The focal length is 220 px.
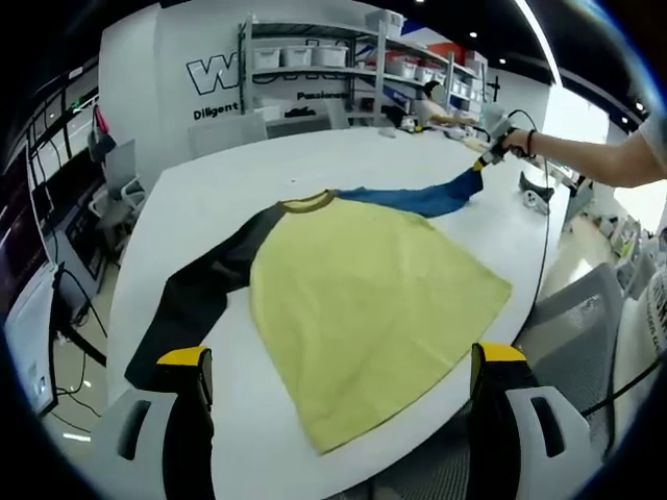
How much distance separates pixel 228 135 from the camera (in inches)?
38.50

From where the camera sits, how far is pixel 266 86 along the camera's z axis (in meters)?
2.00

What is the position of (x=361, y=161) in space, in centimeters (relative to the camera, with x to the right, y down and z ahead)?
(7.6, -29.5, 69.6)

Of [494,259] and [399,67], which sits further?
[399,67]

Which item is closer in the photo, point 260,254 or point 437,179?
point 260,254

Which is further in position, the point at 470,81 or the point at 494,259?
the point at 470,81

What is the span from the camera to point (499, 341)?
0.23 metres

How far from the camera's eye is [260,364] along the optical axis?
0.21 metres

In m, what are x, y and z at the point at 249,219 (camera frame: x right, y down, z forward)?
(-0.171, -0.060, 0.399)

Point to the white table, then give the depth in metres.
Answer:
(229, 188), 0.550 metres

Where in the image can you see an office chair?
(585,333)

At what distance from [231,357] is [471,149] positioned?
1.50 m

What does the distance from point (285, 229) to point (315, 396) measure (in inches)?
11.38

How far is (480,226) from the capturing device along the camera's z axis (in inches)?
16.91

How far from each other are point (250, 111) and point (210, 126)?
0.95m

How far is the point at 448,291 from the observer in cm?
29.4

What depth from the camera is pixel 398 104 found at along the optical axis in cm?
293.4

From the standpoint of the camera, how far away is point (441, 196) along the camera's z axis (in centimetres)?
51.2

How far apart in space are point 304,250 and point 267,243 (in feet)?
0.23
